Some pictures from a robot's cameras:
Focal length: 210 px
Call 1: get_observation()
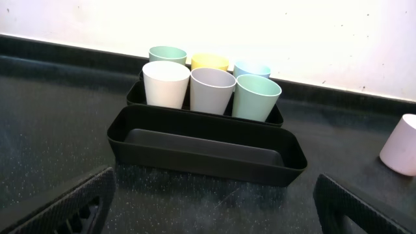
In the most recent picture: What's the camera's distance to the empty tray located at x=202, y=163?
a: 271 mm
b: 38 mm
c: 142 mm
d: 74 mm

a

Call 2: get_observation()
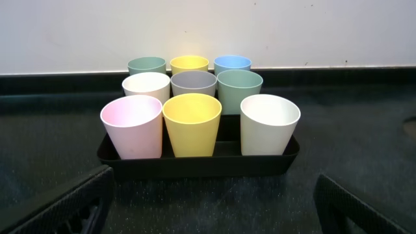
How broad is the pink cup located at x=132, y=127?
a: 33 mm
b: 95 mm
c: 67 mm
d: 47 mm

c

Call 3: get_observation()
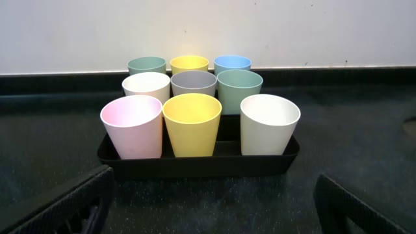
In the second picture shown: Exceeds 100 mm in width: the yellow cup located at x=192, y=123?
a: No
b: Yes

a

